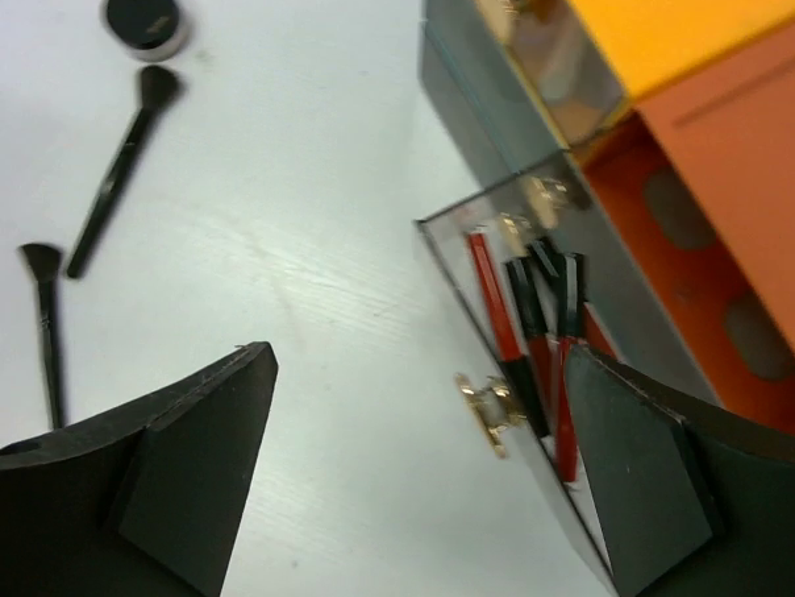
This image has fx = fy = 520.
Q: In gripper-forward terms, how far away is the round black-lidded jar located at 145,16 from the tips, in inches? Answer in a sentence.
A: For the fingertips to be even with the round black-lidded jar located at 145,16, the arm must advance 14.1 inches.
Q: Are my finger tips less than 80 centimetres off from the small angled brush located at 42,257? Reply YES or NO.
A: YES.
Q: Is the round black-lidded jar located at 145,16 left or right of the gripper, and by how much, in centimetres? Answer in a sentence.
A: Lining my fingers up with the round black-lidded jar located at 145,16 takes a sideways move of 22.7 centimetres to the left.
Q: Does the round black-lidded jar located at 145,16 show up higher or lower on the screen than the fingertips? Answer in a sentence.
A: The round black-lidded jar located at 145,16 is higher in the camera image.
